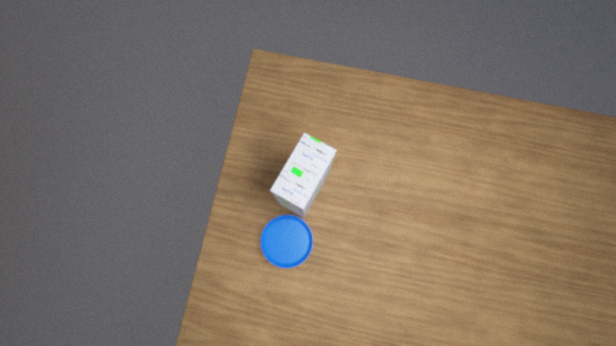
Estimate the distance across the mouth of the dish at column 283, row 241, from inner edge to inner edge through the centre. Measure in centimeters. 10 cm.
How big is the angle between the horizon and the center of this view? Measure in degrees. 79°.
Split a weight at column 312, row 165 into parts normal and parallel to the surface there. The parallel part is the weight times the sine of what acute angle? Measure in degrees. 0°.
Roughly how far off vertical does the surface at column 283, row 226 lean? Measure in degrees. 90°.
